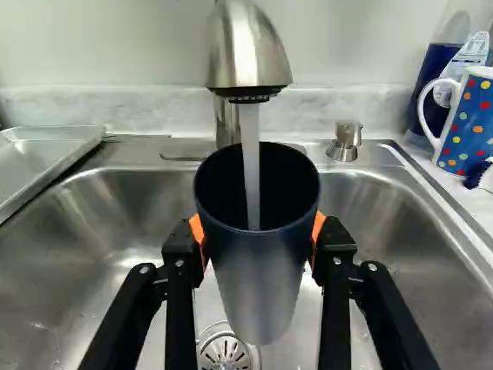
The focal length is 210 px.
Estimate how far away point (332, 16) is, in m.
0.343
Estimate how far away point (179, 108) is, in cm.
41.6
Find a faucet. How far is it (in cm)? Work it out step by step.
Position in the image: (341, 150)
Edge pixels: (339, 160), (352, 120)
Size in the image = √((352 − 339)² + (160 − 120)²) = 42 px
Real size ≈ 6.6 cm
Depth = focal length × real size ÷ size in the image = 210 × 6.6 ÷ 42 = 33.0 cm
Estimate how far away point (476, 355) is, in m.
0.192
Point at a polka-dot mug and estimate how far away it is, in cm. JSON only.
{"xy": [489, 98], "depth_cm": 25.0}
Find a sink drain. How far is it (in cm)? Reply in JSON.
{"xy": [224, 354], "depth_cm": 32.3}
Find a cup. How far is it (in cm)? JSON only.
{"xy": [292, 190], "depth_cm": 14.4}
